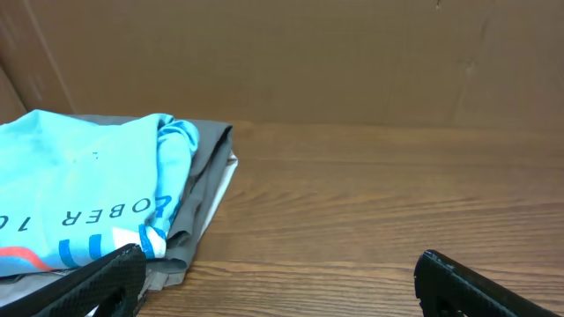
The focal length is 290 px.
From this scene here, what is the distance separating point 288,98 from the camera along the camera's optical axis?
585mm

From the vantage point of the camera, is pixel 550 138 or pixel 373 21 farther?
pixel 550 138

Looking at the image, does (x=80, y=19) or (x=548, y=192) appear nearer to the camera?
(x=548, y=192)

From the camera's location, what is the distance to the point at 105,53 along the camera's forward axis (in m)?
0.532

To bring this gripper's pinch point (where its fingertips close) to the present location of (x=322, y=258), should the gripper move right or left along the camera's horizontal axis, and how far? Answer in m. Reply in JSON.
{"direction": "right", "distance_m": 0.043}

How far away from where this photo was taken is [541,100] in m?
0.590

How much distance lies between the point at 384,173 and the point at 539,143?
14.91 inches

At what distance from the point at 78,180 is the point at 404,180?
0.412 m

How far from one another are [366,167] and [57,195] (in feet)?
1.299

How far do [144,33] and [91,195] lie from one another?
1.269ft

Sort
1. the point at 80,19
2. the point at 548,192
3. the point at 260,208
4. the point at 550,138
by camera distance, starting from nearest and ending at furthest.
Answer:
the point at 260,208 → the point at 548,192 → the point at 80,19 → the point at 550,138

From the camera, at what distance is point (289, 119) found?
61.0 cm

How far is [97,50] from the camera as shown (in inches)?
20.83

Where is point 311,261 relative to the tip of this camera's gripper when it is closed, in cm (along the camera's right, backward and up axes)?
(3.1, -20.6, -7.4)

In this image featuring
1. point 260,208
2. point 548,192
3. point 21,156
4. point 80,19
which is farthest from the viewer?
point 80,19

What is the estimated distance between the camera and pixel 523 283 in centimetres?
28.6

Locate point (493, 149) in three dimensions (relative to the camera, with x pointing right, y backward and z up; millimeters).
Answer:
(400, -540, 19)

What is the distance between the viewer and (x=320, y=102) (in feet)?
1.937

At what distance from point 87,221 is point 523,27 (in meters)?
0.717

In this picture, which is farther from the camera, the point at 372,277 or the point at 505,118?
the point at 505,118

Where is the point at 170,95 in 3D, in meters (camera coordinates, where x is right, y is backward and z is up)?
(-0.228, -0.580, 0.130)

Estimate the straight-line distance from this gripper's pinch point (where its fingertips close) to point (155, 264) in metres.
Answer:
0.199

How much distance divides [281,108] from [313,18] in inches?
7.08

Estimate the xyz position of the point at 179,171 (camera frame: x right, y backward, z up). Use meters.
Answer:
(-0.107, -0.295, -0.012)

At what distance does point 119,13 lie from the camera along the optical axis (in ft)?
1.623

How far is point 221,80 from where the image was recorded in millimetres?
563

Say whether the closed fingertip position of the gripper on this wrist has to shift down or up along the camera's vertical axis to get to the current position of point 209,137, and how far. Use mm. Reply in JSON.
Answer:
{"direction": "up", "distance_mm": 62}
